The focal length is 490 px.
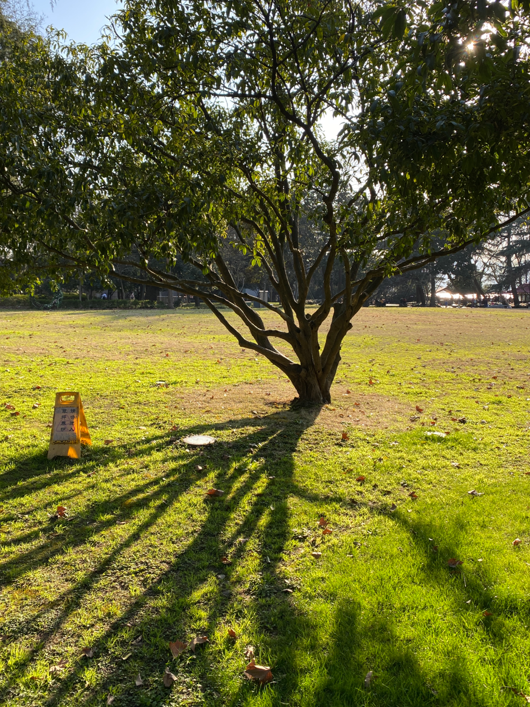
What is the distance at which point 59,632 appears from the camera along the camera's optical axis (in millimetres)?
2996

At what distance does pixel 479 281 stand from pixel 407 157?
180 ft

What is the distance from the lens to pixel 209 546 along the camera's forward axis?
398 cm

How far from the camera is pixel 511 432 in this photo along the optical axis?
684 centimetres

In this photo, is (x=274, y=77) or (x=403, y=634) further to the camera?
(x=274, y=77)

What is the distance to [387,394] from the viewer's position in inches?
361

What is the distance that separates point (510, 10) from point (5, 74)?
536cm

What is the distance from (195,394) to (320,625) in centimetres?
629

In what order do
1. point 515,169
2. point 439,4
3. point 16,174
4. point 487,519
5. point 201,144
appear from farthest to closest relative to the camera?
point 201,144, point 16,174, point 487,519, point 515,169, point 439,4

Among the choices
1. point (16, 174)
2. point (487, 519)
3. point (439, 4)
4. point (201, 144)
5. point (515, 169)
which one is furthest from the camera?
point (201, 144)

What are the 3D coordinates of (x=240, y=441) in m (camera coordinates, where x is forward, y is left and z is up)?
(6.52, 0.32, -1.16)

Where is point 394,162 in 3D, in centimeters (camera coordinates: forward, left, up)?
(332, -89, 131)

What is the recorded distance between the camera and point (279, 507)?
15.3 feet

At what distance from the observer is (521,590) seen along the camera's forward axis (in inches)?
128

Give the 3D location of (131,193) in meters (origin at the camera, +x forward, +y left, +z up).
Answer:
(5.00, 1.35, 1.63)

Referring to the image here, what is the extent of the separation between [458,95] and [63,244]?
4.45m

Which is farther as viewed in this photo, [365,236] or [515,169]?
[365,236]

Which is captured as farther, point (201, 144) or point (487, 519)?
point (201, 144)

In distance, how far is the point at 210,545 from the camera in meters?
4.00

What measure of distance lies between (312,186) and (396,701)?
20.5ft

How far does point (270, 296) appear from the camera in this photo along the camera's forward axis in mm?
53533

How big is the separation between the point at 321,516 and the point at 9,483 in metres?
3.21

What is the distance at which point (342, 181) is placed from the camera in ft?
23.9
